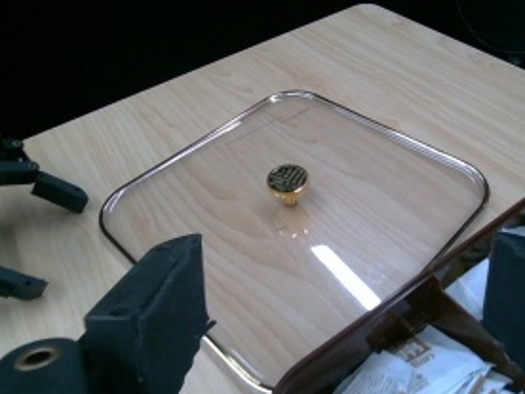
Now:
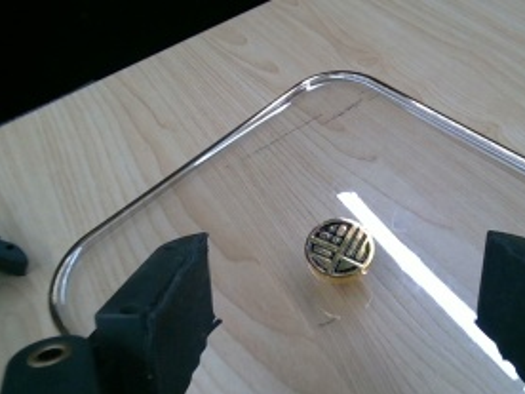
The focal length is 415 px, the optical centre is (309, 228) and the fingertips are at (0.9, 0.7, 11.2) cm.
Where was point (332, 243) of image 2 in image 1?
[283, 177]
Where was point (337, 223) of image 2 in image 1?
[287, 167]
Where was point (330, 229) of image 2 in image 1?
[282, 170]
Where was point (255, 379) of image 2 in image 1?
[236, 259]
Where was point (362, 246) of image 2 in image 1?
[301, 178]
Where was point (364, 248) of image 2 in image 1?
[302, 179]
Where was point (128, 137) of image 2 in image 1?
[146, 133]
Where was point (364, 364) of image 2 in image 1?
[303, 248]
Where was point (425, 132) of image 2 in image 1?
[348, 125]
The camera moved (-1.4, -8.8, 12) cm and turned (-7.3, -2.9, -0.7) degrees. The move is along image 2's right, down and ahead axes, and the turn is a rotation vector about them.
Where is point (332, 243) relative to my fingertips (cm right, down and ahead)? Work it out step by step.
Match in image 1: (283, 177)
Lens distortion: small
Corrected for the turn = (283, 177) rotated by (7.3, 2.9, 0.7) degrees = (305, 122)
Disparity in y = 122 − 243 = -121 px
Pixels from centre = 122 − 228 = -106 px
Depth = (focal length × move down − pixels from centre × move ahead) / disparity = (415 × (-8.8) − (-106) × 12) / (-121) = (-3652 − (-1272)) / (-121) = -2380 / (-121) = 19.7 cm
Right of the camera = (x − centre x) × depth / focal length = (332 − 309) × 19.7 / 415 = 1.1 cm
Down from the camera = (y − centre y) × depth / focal length = (243 − 228) × 19.7 / 415 = 0.7 cm
From the fingertips = (right, down, depth) − fingertips = (1.1, 0.7, 19.7) − (0.9, 0.7, 11.2) = (0.2, 0.0, 8.5) cm
Between the fingers? no
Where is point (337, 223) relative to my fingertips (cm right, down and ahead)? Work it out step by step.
Match in image 1: (287, 167)
Lens distortion: small
Corrected for the turn = (287, 167) rotated by (7.3, 2.9, 0.7) degrees = (309, 112)
Disparity in y = 112 − 223 = -111 px
Pixels from centre = 112 − 228 = -116 px
Depth = (focal length × move down − pixels from centre × move ahead) / disparity = (415 × (-8.8) − (-116) × 12) / (-111) = (-3652 − (-1392)) / (-111) = -2260 / (-111) = 20.4 cm
Right of the camera = (x − centre x) × depth / focal length = (337 − 309) × 20.4 / 415 = 1.4 cm
Down from the camera = (y − centre y) × depth / focal length = (223 − 228) × 20.4 / 415 = -0.2 cm
From the fingertips = (right, down, depth) − fingertips = (1.4, -0.2, 20.4) − (0.9, 0.7, 11.2) = (0.5, -0.9, 9.2) cm
Between the fingers? no
